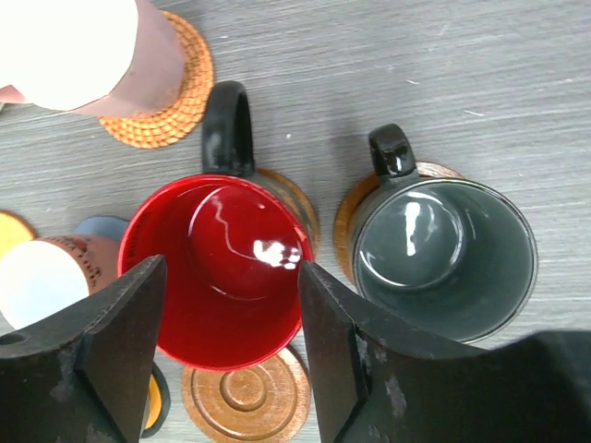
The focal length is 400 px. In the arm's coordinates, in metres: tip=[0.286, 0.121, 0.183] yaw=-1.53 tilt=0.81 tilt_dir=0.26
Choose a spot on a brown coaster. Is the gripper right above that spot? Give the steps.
Brown coaster: pixel (149, 133)
Spot straight below the gripper: (275, 227)
Offset right in the picture ≈ -0.105 m
Offset up in the picture ≈ 0.071 m
Picture right, in the arm's axes = (cos(yaw), sin(yaw)) = (cos(-1.53), sin(-1.53)) = (0.041, -0.999)
Picture up, in the arm's axes = (-sin(yaw), cos(yaw)) = (0.999, 0.041)
Move = offset right × picture right + offset up × picture up = -0.105 × (0.041, -0.999) + 0.071 × (0.999, 0.041) = (0.067, 0.108) m
New position = tip + move = (0.286, 0.121) + (0.067, 0.108) = (0.353, 0.229) m
Distance to move = √(0.067² + 0.108²) = 0.127 m
Lined up (within 0.02 m)? 0.127 ≥ 0.02, so no
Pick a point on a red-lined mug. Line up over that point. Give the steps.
Red-lined mug: pixel (230, 221)
Spot straight below the gripper: (275, 227)
Offset right in the picture ≈ -0.034 m
Offset up in the picture ≈ 0.003 m
Picture right, in the arm's axes = (cos(yaw), sin(yaw)) = (cos(-1.53), sin(-1.53)) = (0.041, -0.999)
Picture up, in the arm's axes = (-sin(yaw), cos(yaw)) = (0.999, 0.041)
Move = offset right × picture right + offset up × picture up = -0.034 × (0.041, -0.999) + 0.003 × (0.999, 0.041) = (0.002, 0.034) m
New position = tip + move = (0.286, 0.121) + (0.002, 0.034) = (0.288, 0.155) m
Distance to move = √(0.002² + 0.034²) = 0.034 m
Lined up before the move (within 0.02 m)? 0.034 ≥ 0.02, so no
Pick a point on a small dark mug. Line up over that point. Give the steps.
Small dark mug: pixel (442, 245)
Spot straight below the gripper: (275, 227)
Offset right in the picture ≈ 0.117 m
Offset up in the picture ≈ -0.011 m
Picture right, in the arm's axes = (cos(yaw), sin(yaw)) = (cos(-1.53), sin(-1.53)) = (0.041, -0.999)
Picture up, in the arm's axes = (-sin(yaw), cos(yaw)) = (0.999, 0.041)
Move = offset right × picture right + offset up × picture up = 0.117 × (0.041, -0.999) + (-0.011) × (0.999, 0.041) = (-0.006, -0.117) m
New position = tip + move = (0.286, 0.121) + (-0.006, -0.117) = (0.280, 0.004) m
Distance to move = √((-0.006)² + (-0.117)²) = 0.117 m
Lined up before the move (within 0.02 m)? 0.117 ≥ 0.02, so no
